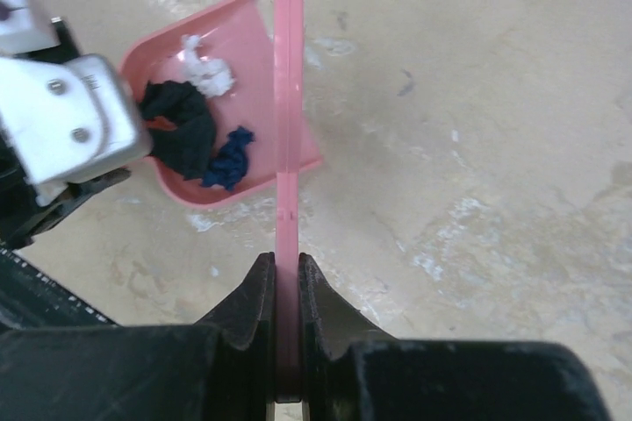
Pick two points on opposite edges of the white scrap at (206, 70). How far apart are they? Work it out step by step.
Real size ≈ 4.6 cm
Edge pixels: (184, 49), (226, 90)
Apparent size = √((226 − 184)² + (90 − 49)²) = 59 px
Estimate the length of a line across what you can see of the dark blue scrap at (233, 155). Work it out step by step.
Real size ≈ 5.0 cm
Edge pixels: (219, 184), (247, 130)
Apparent size = √((247 − 219)² + (184 − 130)²) = 61 px
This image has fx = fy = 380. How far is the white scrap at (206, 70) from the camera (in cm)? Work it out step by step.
Distance = focal length × real size ÷ apparent size = 380 × 4.6 ÷ 59 = 29.6 cm
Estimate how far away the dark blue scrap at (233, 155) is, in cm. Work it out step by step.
Distance = focal length × real size ÷ apparent size = 380 × 5.0 ÷ 61 = 31.1 cm
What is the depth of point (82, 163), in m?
0.15
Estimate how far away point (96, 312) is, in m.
0.38
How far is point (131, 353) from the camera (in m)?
0.03
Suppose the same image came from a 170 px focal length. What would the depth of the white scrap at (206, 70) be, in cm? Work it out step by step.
Distance = focal length × real size ÷ apparent size = 170 × 4.6 ÷ 59 = 13.3 cm
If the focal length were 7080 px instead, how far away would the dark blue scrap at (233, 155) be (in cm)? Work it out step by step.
Distance = focal length × real size ÷ apparent size = 7080 × 5.0 ÷ 61 = 580.3 cm
